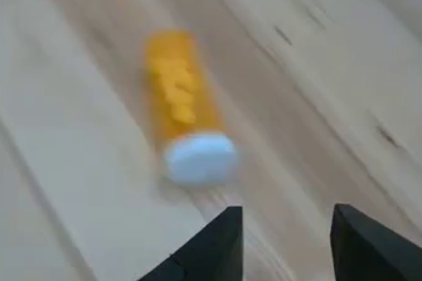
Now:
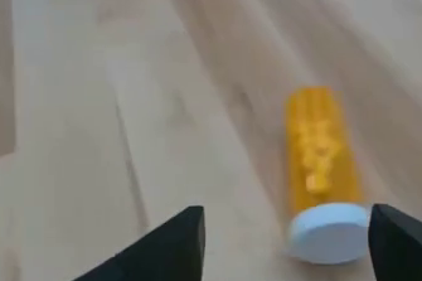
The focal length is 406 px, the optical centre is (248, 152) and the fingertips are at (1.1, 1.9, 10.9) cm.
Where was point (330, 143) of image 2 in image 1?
[190, 79]
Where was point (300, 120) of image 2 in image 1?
[160, 60]
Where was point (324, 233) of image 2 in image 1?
[201, 159]
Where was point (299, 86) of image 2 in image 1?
[156, 26]
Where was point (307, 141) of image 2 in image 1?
[169, 79]
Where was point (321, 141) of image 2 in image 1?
[182, 78]
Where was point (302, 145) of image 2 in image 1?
[165, 83]
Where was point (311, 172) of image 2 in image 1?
[175, 105]
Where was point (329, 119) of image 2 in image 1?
[188, 59]
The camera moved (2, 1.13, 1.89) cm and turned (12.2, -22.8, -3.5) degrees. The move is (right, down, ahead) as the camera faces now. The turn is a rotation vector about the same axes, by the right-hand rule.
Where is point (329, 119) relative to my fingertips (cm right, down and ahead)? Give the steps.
In image 1: (188, 59)
Lens distortion: small
Corrected for the turn = (188, 59) rotated by (-12.2, 22.8, 3.5) degrees = (355, 149)
Disparity in y = 149 − 119 = 30 px
Pixels from centre = 149 − 152 = -3 px
Depth = (focal length × move down − pixels from centre × move ahead) / disparity = (406 × 1.13 − (-3) × 1.89) / 30 = (458.78 − (-5.67)) / 30 = 464.45 / 30 = 15.5 cm
Right of the camera = (x − centre x) × depth / focal length = (329 − 248) × 15.5 / 406 = 3.1 cm
Down from the camera = (y − centre y) × depth / focal length = (119 − 152) × 15.5 / 406 = -1.3 cm
Offset = (right, down, depth) − fingertips = (3.1, -1.3, 15.5) − (1.1, 1.9, 10.9) = (2.0, -3.2, 4.6) cm
Between the fingers? no
